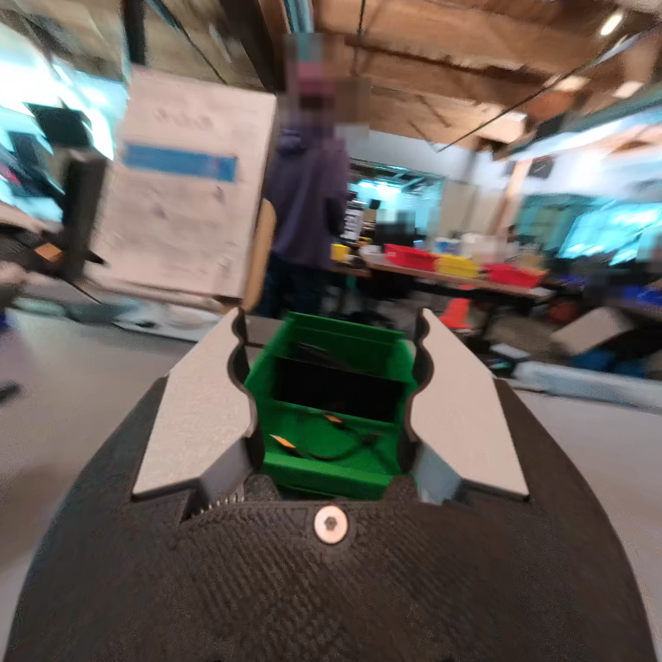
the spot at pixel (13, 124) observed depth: 2068 mm
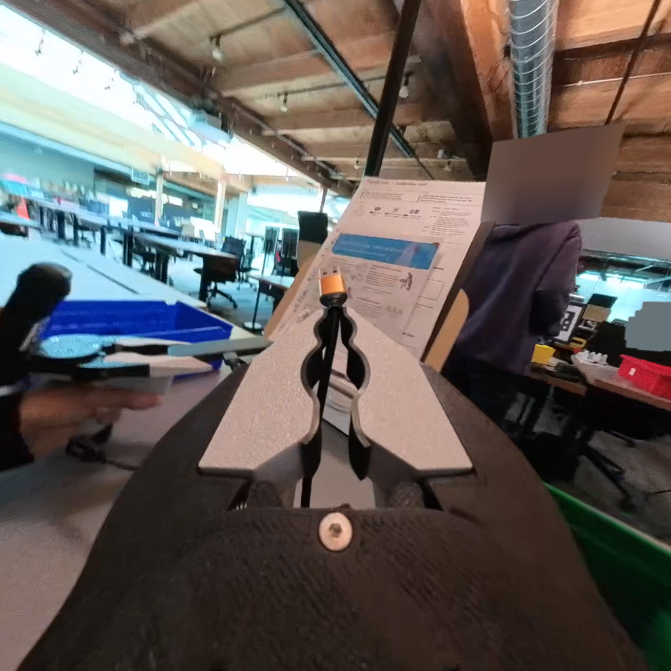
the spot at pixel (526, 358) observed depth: 1040 mm
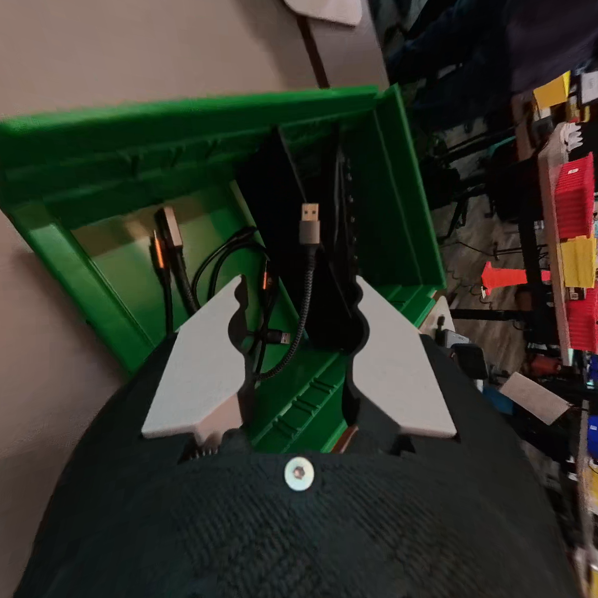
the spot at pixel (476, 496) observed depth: 50 mm
